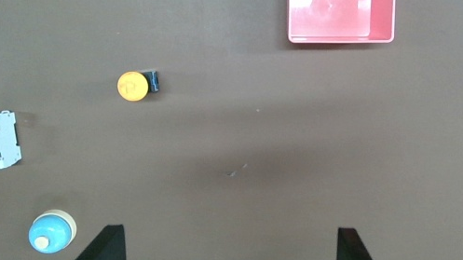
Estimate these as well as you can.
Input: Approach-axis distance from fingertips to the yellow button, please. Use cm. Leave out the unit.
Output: 31.5
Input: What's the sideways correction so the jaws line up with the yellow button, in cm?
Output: 15.0 left
